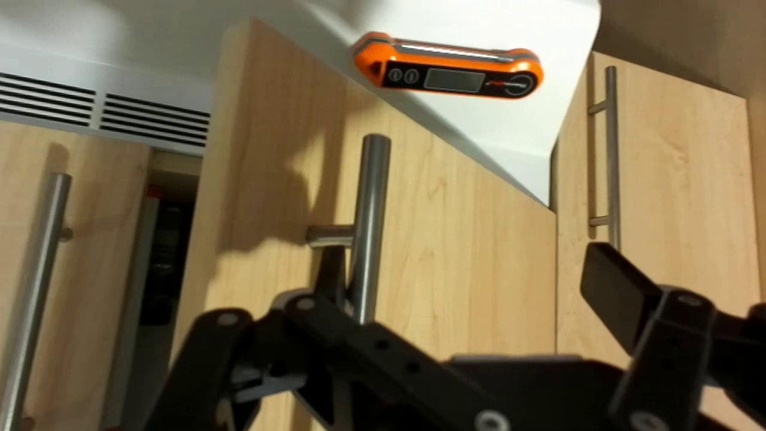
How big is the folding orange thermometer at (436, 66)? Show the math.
True size ≈ 15.3 cm
Endpoints: (354, 57), (542, 78)
Apparent size = √((542 - 354)² + (78 - 57)²) = 189 px
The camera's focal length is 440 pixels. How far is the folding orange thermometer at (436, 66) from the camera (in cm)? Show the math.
Depth = focal length × true size / apparent size = 440 × 15.3 / 189 = 35.6 cm
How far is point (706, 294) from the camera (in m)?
0.513
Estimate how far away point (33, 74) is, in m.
0.335
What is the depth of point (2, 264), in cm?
30.3
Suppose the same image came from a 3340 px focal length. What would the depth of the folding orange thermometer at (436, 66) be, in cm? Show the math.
Depth = focal length × true size / apparent size = 3340 × 15.3 / 189 = 270.4 cm
